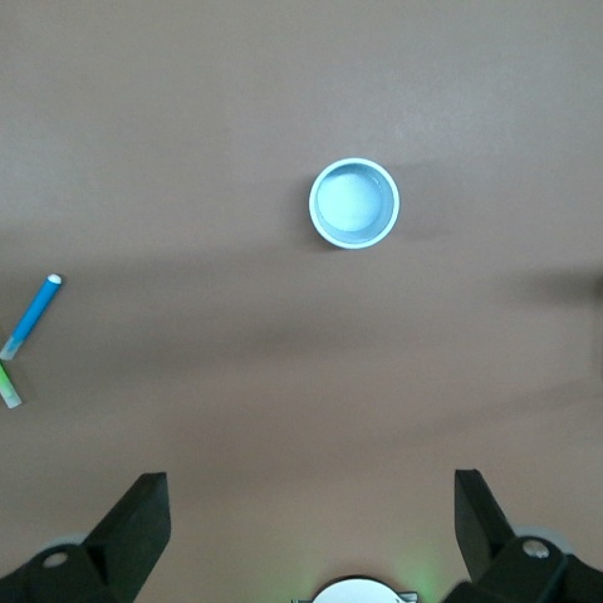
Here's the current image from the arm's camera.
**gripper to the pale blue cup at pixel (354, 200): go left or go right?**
right

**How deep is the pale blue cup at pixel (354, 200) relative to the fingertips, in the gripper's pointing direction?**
approx. 0.428 metres

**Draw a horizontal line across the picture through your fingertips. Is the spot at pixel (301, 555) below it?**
yes

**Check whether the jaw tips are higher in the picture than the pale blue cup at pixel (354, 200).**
no

